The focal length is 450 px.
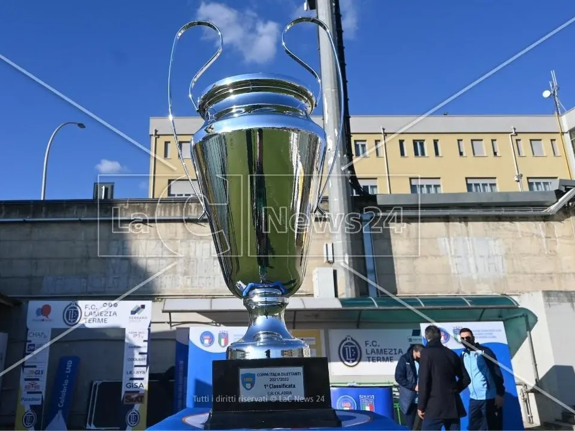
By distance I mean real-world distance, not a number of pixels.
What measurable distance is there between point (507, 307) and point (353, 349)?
2713 mm

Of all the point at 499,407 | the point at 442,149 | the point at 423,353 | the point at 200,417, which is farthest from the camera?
the point at 442,149

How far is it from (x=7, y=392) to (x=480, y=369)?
7240 mm

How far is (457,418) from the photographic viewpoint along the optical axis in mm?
3638

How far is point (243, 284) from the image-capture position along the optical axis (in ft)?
5.14

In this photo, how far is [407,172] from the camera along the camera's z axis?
2718 cm

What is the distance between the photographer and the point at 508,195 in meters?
9.15

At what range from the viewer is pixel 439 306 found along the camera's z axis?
7.65m

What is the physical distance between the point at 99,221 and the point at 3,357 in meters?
2.73

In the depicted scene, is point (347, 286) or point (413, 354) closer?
point (413, 354)

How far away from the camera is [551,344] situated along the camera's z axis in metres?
7.47

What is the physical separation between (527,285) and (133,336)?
7.15 m

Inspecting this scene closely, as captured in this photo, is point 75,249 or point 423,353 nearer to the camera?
point 423,353

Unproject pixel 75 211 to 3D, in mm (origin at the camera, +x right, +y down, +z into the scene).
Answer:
(-3982, -74, 8221)

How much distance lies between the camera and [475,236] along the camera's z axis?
897cm

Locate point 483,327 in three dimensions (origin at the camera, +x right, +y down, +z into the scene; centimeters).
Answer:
(284, 164, 678)

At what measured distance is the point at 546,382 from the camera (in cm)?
749

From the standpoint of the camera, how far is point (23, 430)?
623 cm

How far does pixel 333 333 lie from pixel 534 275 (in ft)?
14.0

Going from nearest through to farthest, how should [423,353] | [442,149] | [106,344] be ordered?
[423,353], [106,344], [442,149]

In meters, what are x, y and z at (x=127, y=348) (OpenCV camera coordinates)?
(-2.34, 1.95, 6.47)

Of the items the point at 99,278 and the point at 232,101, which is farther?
the point at 99,278

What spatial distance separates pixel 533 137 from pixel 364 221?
25131 mm
